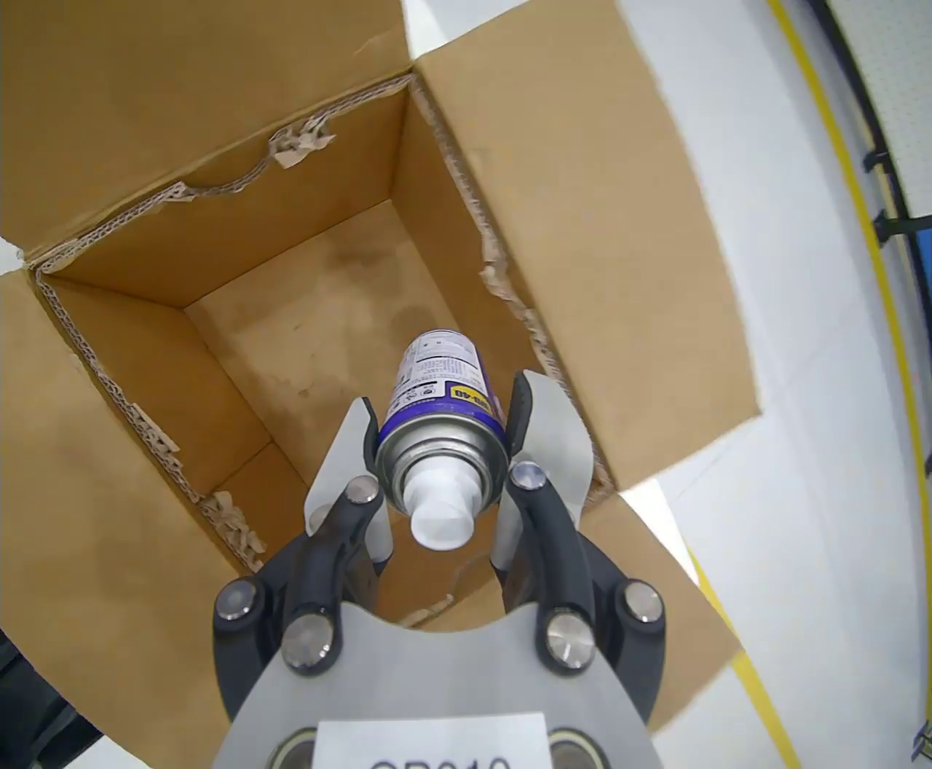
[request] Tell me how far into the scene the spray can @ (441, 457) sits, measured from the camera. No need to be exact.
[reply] 9 centimetres
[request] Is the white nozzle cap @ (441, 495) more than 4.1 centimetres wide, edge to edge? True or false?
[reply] false
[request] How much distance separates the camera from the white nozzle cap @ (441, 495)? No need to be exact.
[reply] 9 centimetres
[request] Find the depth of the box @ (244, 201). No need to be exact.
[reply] 21 centimetres
